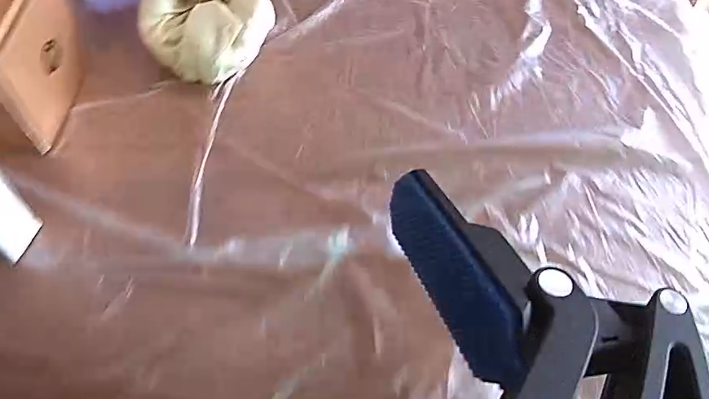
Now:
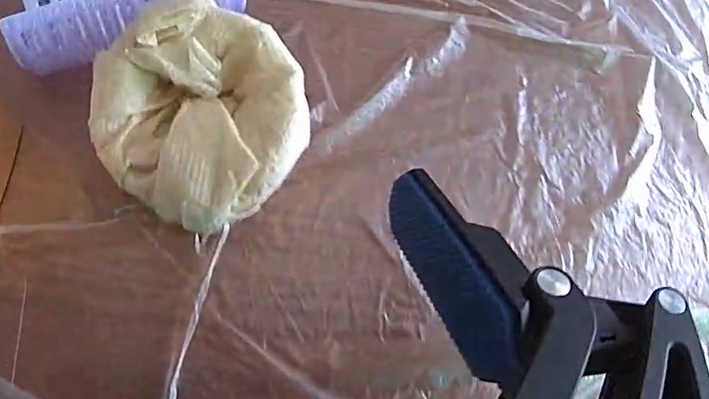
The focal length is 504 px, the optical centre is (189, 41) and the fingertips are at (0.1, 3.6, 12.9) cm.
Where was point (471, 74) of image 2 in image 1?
out of view
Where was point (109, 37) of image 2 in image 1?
out of view
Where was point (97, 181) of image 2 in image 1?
[141, 71]
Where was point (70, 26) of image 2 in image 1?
out of view
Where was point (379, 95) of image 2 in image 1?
[323, 11]
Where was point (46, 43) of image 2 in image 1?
out of view
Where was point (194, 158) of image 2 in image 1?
[203, 29]
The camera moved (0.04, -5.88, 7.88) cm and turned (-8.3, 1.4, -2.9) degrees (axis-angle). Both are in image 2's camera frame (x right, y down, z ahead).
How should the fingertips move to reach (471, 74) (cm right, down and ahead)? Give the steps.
In image 1: out of view, so can't triangulate
Depth by eye ≈ 14.1 cm
Right of the camera ≈ 8.9 cm
Down from the camera ≈ 1.1 cm
From the fingertips = (right, down, depth) − fingertips = (8.9, 1.1, 14.1) − (0.1, 3.6, 12.9) = (8.8, -2.5, 1.2) cm
Is that point where the fingertips would close? no
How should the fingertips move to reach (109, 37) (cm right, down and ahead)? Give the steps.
In image 1: out of view, so can't triangulate
Depth by eye ≈ 15.0 cm
Right of the camera = (x − centre x) × depth ÷ focal length = (109 − 189) × 15.0 ÷ 504 = -2.4 cm
Down from the camera = (y − centre y) × depth ÷ focal length = (37 − 41) × 15.0 ÷ 504 = -0.1 cm
From the fingertips = (right, down, depth) − fingertips = (-2.4, -0.1, 15.0) − (0.1, 3.6, 12.9) = (-2.5, -3.7, 2.1) cm
Is that point where the fingertips would close? no
